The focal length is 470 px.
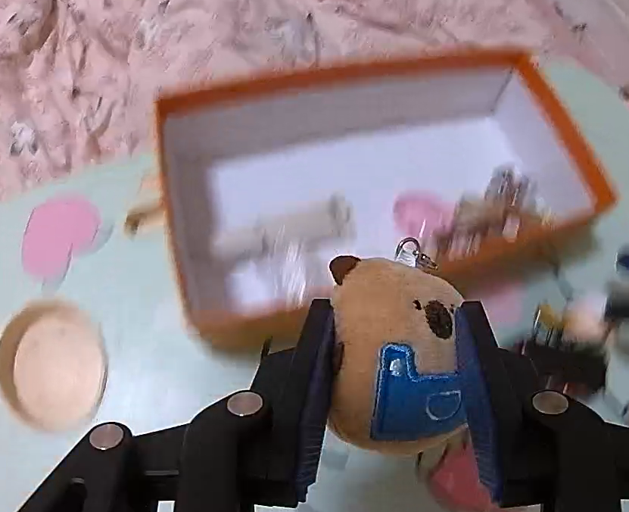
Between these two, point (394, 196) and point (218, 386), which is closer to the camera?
point (218, 386)

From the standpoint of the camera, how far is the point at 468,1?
638 mm

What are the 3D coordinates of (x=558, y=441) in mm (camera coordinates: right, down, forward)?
(39, 32, 65)

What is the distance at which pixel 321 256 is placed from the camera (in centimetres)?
27.5

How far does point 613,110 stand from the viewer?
0.35m

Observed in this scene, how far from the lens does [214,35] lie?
47.9 centimetres

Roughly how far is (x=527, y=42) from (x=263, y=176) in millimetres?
530

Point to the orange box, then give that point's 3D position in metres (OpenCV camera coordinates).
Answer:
(576, 153), at (0.162, -0.061, 0.251)

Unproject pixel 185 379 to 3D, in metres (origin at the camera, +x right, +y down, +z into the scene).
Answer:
(-0.071, 0.067, 0.241)

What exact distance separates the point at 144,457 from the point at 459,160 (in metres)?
0.29

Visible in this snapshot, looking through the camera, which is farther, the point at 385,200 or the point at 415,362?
the point at 385,200

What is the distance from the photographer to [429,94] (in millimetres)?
297

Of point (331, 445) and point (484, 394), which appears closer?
point (484, 394)

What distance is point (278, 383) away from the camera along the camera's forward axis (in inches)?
3.72

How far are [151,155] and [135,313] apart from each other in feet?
0.35

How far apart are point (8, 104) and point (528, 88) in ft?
2.03

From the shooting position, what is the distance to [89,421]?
226mm

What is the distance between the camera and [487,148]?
317 mm
